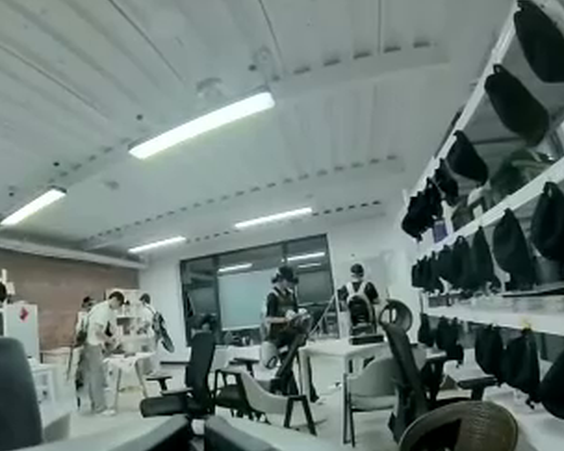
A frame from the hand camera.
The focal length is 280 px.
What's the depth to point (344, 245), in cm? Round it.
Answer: 489 cm
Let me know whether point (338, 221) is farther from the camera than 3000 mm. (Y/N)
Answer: Y
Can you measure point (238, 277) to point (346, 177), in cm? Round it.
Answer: 232 cm
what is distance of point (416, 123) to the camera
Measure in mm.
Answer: 3165 mm
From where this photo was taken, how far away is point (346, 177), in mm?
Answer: 4060 mm
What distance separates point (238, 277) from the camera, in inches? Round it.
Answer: 184 in
